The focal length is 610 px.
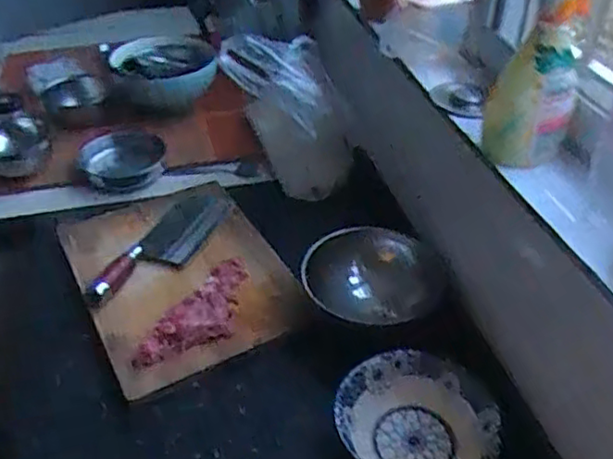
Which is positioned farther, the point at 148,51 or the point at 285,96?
the point at 148,51

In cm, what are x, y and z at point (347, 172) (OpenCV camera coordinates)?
(7.0, -9.7, 104.2)

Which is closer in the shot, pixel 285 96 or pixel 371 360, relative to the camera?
pixel 371 360

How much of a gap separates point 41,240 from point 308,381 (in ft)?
1.676

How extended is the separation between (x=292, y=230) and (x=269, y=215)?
0.048 m

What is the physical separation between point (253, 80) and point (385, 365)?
517 mm

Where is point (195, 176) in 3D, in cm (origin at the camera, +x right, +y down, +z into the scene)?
(-18.8, -9.1, 104.6)

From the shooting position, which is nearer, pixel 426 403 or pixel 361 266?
pixel 426 403

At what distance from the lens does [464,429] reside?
656 millimetres

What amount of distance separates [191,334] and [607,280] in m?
0.462

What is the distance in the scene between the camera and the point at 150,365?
729 millimetres

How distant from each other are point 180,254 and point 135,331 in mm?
142

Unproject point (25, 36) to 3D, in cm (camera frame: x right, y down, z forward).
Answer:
(-72.1, -49.6, 157.7)

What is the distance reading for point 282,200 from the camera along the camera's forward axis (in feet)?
3.473

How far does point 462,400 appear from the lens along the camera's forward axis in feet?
2.187

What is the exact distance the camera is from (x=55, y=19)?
145.0 centimetres

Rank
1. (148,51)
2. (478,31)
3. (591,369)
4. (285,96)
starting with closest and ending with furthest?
(591,369), (478,31), (285,96), (148,51)

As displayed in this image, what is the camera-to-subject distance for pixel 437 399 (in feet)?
2.217

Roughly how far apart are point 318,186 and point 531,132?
49.4cm

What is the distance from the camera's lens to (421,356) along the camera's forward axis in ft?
2.260

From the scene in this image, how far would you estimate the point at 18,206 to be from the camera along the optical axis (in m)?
1.032

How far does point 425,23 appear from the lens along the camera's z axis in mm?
776

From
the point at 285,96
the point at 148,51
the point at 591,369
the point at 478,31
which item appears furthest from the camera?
the point at 148,51
